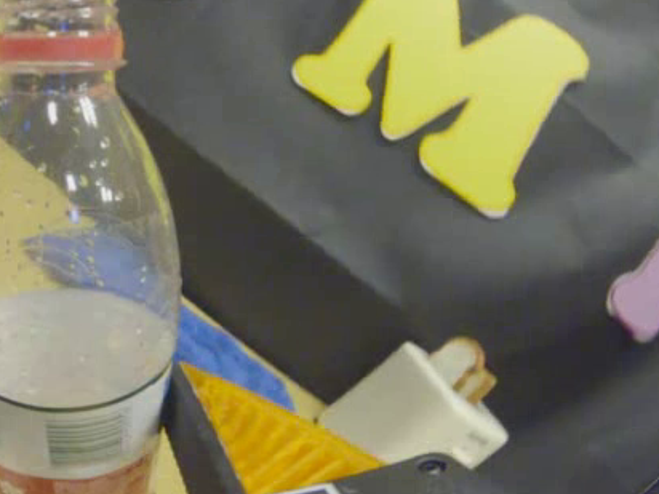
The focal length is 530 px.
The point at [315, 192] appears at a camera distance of 0.667 meters.
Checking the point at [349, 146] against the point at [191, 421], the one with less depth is the point at [191, 421].
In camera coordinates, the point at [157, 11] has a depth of 0.688 meters.
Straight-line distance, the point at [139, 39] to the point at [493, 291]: 0.661 meters.
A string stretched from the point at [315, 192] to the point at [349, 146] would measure 0.082 meters.
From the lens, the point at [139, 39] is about 0.682 meters away.
